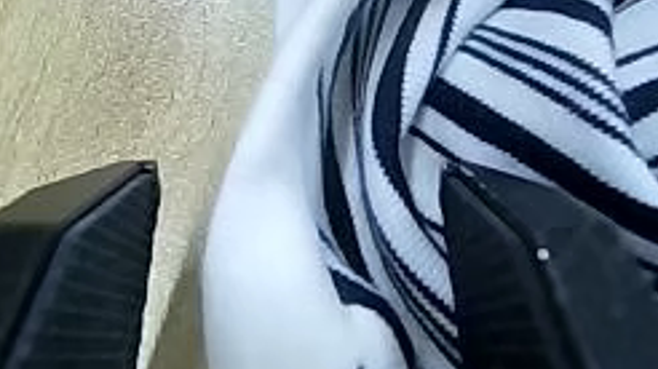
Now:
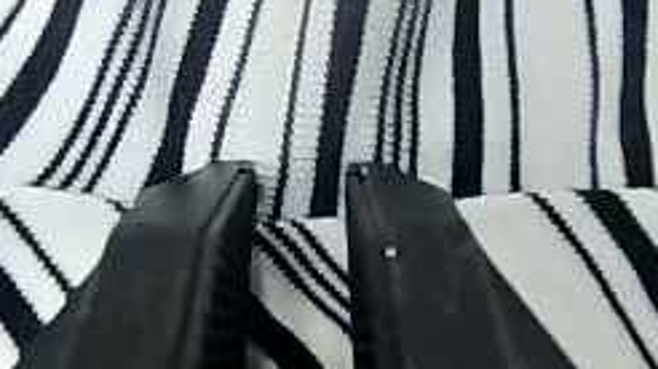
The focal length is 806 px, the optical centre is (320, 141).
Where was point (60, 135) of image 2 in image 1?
moved
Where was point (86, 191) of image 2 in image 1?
moved
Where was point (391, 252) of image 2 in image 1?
on the gripper
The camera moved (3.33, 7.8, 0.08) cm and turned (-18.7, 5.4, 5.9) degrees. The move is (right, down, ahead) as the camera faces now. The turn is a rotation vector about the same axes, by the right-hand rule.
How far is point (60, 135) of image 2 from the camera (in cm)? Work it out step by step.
In image 1: it moved, so can't triangulate
Depth by eye ~ 9.7 cm
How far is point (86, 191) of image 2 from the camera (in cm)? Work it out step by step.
In image 1: it moved, so can't triangulate
Depth by eye ~ 9.5 cm
